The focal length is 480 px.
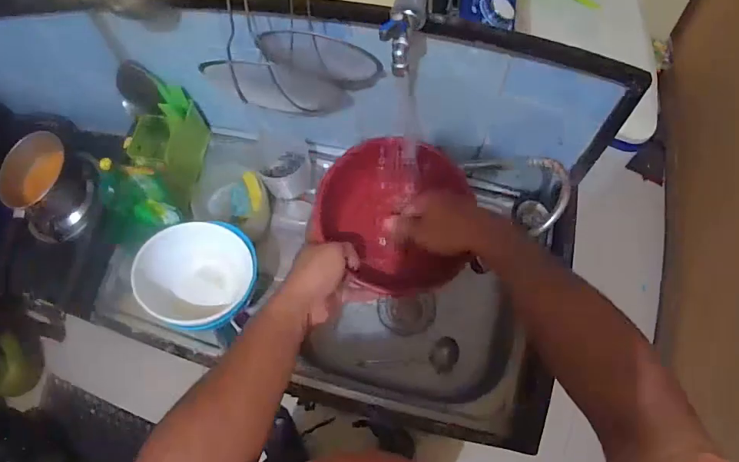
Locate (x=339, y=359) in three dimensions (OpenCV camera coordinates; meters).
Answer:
(-0.052, 0.234, 0.849)

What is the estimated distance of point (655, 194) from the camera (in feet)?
5.053

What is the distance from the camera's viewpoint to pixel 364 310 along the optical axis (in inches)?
33.92

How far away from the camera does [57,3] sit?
25.76 inches

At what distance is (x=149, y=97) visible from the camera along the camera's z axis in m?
0.746

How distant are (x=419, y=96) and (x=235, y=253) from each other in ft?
1.177

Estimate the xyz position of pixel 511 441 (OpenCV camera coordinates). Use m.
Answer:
(0.222, 0.310, 0.644)

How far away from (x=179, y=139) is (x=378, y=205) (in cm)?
38.7

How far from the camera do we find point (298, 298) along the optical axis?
1.553 feet

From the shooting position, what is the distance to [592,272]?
1384mm

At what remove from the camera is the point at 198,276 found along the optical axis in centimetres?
68.1

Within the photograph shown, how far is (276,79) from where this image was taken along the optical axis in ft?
1.896

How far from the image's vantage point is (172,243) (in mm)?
671

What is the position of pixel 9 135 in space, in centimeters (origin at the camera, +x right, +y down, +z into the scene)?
(-87.7, -24.4, 91.0)
